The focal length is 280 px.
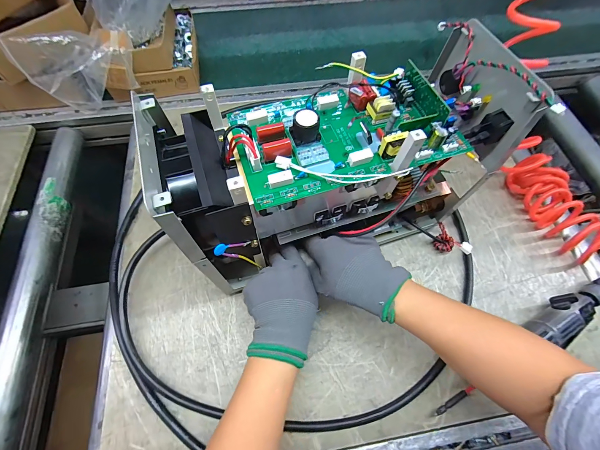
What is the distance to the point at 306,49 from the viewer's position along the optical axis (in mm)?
663

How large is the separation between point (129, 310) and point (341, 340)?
11.72 inches

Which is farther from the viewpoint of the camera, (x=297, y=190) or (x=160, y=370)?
(x=160, y=370)

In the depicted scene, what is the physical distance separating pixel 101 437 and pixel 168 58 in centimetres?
60.4

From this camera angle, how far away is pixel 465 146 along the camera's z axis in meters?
0.288

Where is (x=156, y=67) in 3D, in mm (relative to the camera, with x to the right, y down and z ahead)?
(-273, -300, 531)

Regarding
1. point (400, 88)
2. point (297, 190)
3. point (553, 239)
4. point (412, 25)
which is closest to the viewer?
point (297, 190)

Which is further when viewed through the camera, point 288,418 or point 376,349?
point 376,349

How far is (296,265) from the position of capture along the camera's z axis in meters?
0.328

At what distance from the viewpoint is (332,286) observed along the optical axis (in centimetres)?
31.8

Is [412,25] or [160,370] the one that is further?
[412,25]

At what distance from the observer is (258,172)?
0.266 m

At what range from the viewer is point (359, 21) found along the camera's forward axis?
0.712m

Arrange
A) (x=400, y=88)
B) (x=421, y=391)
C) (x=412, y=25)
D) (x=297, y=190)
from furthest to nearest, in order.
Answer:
(x=412, y=25) → (x=421, y=391) → (x=400, y=88) → (x=297, y=190)

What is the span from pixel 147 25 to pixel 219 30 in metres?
0.203

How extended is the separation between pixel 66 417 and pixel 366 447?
675 mm

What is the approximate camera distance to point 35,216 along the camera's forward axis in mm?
472

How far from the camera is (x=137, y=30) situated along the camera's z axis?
1.757ft

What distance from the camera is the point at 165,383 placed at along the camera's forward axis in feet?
1.164

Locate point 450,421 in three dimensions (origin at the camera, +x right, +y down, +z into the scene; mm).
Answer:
(184, 240, 342)

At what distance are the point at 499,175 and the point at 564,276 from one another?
0.625ft

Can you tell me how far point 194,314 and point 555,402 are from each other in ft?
1.315

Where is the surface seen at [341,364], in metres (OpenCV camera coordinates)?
(0.056, 0.185, 0.369)
